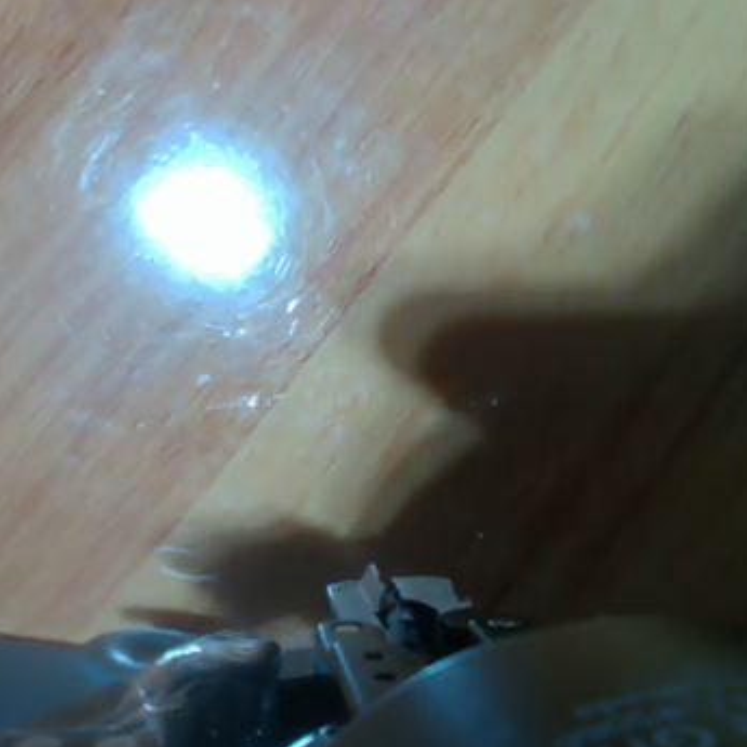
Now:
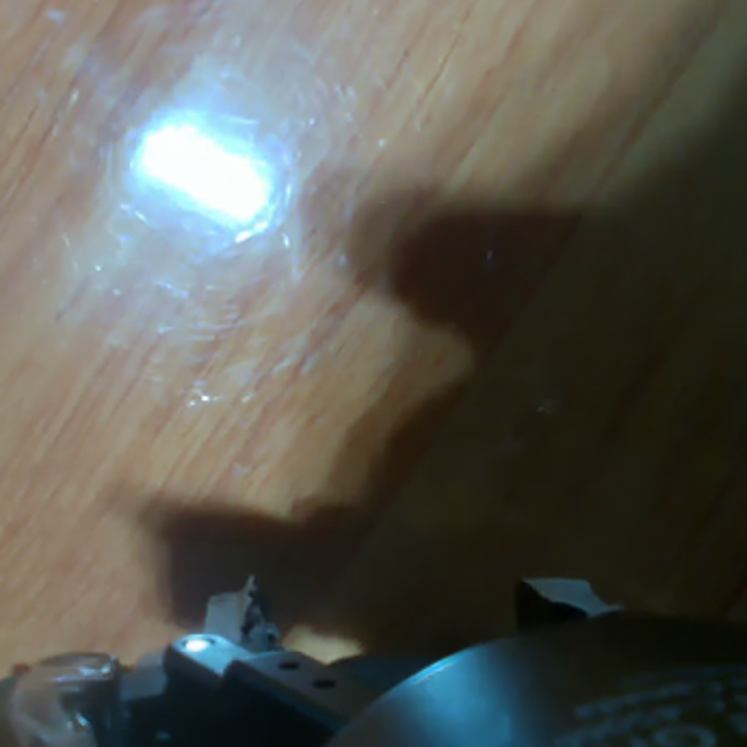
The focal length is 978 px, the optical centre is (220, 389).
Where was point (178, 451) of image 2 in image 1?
[17, 438]
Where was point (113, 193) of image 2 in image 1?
out of view
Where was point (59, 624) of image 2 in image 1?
out of view
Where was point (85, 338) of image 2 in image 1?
out of view
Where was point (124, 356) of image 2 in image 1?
out of view
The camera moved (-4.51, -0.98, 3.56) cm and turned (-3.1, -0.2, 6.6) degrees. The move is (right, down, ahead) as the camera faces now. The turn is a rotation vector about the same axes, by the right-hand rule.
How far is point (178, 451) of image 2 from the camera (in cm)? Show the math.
Same point in image 1: (17, 438)
Lens distortion: small
Without the rotation = (17, 438) rotated by (3.1, 0.2, -6.6) degrees = (25, 408)
Parallax in x = 25 − 178 = -153 px
Pixels from centre = 25 − 220 = -195 px
Depth = (focal length × move right − pixels from centre × move ahead) ÷ parallax = (978 × (-4.51) − (-195) × 3.56) ÷ (-153) = (-4410.78 − (-694.2)) ÷ (-153) = -3716.58 ÷ (-153) = 24.3 cm
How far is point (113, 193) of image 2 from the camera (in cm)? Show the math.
Same point in image 1: out of view, so can't triangulate
Depth by eye ≈ 23.4 cm
